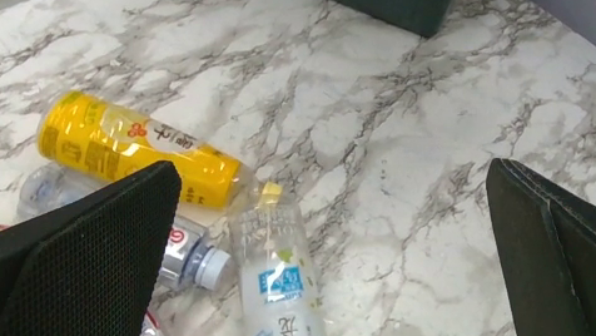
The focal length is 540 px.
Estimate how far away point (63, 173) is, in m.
0.468
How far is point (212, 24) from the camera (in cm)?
66.0
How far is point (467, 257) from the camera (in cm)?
53.0
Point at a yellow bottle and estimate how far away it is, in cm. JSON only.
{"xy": [100, 139], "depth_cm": 47.0}
